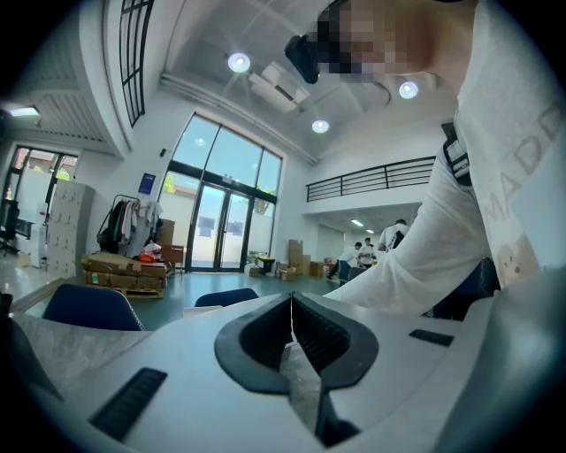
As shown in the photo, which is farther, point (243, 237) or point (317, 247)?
point (317, 247)

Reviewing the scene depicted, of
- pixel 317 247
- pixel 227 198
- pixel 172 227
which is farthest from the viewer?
pixel 317 247

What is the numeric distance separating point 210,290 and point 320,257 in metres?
5.190

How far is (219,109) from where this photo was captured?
320.3 centimetres

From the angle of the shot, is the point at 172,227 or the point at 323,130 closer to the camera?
the point at 172,227

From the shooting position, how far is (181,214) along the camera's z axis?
303.5 centimetres

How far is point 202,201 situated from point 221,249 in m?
1.547

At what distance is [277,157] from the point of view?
5181mm

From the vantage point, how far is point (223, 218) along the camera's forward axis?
384.8 centimetres

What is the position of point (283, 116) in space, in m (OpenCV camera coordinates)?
(-0.128, -4.411, 4.479)

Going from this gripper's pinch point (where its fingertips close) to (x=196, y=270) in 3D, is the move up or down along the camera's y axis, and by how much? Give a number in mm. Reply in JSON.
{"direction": "down", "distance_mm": 1196}

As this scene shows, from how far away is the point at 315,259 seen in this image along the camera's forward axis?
613.3 cm

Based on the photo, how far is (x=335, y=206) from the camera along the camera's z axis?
4.771m

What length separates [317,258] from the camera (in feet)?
20.459

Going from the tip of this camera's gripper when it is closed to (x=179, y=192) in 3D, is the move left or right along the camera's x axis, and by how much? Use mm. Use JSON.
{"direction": "left", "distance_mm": 2898}

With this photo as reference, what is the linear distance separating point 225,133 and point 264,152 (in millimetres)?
1638

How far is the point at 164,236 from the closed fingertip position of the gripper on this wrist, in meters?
3.874

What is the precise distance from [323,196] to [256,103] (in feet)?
14.501

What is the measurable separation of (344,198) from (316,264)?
280.4cm

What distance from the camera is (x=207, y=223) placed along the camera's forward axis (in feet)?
11.605

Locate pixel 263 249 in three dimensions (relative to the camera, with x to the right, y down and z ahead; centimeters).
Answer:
(-81.1, 82.7, 470.8)

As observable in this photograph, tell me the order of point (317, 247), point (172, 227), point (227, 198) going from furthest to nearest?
point (317, 247) > point (227, 198) > point (172, 227)

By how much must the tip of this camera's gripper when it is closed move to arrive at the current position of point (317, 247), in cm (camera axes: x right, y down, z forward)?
(144.7, 96.4, 614.3)

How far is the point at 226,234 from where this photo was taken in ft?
12.822

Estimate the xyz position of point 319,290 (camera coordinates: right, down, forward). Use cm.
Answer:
(87.7, 171.7, 329.1)

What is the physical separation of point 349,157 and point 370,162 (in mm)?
858

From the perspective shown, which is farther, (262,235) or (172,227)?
(262,235)
